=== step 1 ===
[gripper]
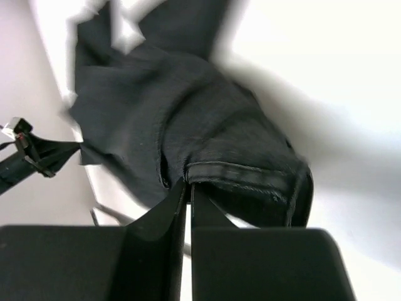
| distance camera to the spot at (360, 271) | 26.2 centimetres |
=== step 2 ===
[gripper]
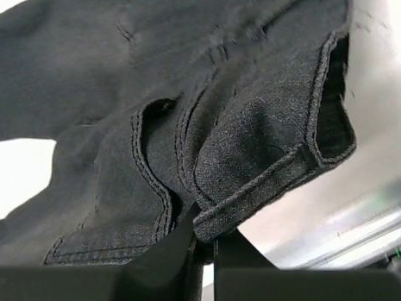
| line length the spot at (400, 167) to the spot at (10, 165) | 48.6 centimetres |
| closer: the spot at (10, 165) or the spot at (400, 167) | the spot at (400, 167) |
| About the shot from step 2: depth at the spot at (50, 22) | 41.1 centimetres |
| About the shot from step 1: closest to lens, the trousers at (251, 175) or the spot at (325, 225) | the trousers at (251, 175) |
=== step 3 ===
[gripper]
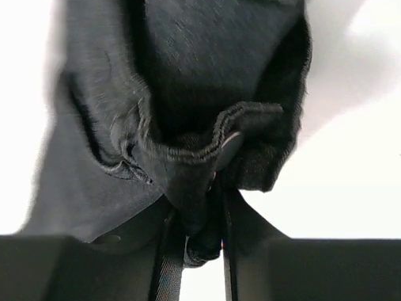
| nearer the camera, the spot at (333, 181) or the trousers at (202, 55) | the trousers at (202, 55) |
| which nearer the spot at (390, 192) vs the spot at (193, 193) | the spot at (193, 193) |
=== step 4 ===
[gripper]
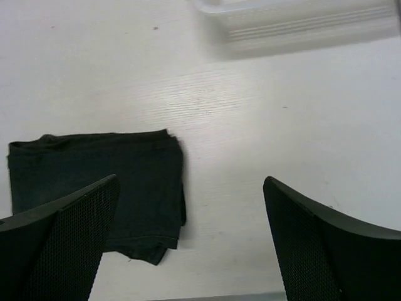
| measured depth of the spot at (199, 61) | 42.4 centimetres |
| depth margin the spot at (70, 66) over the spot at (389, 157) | 8.3 centimetres |
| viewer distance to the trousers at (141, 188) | 39.9 centimetres |
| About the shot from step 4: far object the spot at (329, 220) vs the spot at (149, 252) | the spot at (149, 252) |
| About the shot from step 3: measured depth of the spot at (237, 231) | 8.3 centimetres |
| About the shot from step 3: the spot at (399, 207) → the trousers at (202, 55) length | 19.0 centimetres |
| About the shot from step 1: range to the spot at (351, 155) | 23.7 centimetres |
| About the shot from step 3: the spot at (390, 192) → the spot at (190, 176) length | 17.8 centimetres |
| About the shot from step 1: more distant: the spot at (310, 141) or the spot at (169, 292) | the spot at (310, 141) |
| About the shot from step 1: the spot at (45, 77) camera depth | 77.4 centimetres |
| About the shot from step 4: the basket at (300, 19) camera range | 39.8 centimetres |
